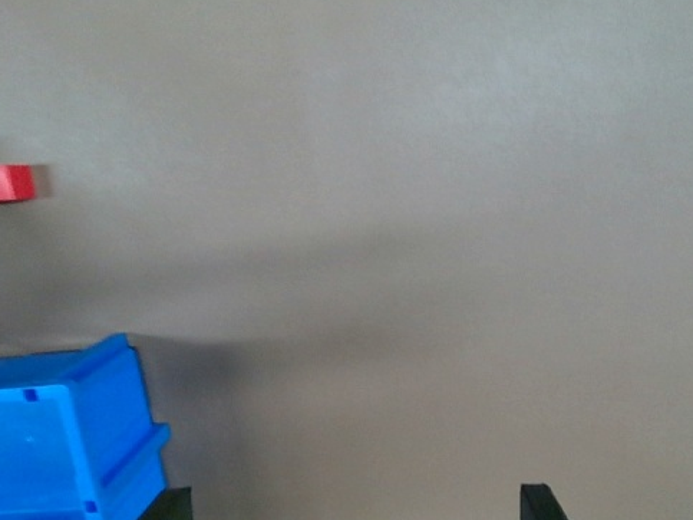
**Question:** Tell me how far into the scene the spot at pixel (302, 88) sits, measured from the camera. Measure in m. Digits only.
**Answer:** 0.570

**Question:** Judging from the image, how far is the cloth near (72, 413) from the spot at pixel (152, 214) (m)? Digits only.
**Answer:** not in this picture

